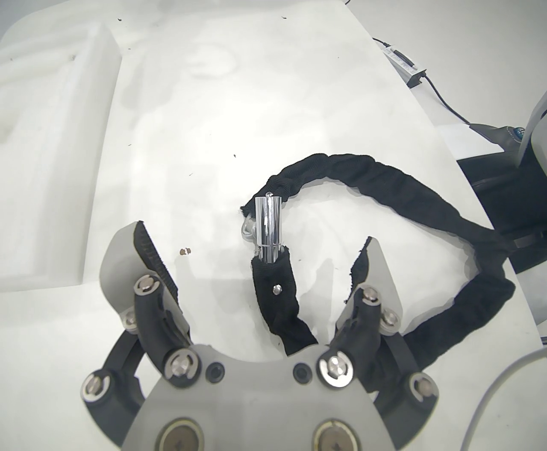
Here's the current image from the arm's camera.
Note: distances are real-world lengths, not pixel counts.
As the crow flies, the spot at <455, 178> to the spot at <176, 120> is 30.2 centimeters.
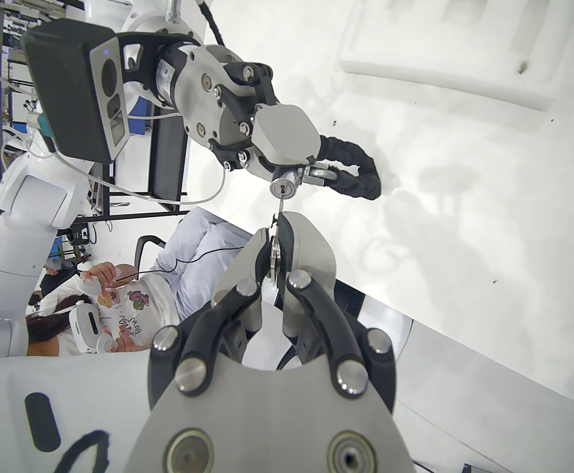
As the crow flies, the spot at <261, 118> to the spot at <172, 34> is 12.1 centimeters.
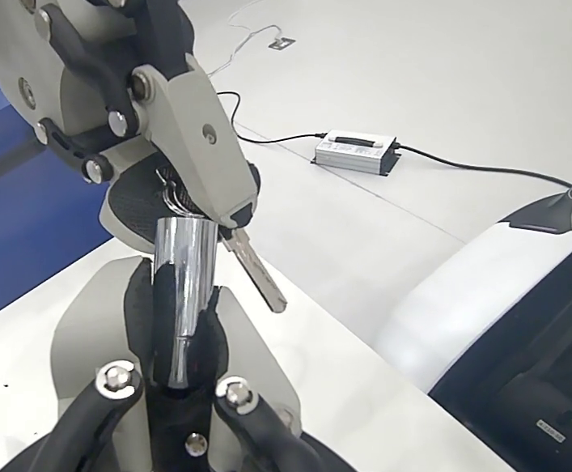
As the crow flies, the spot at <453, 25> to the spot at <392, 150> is 110.1 centimeters.
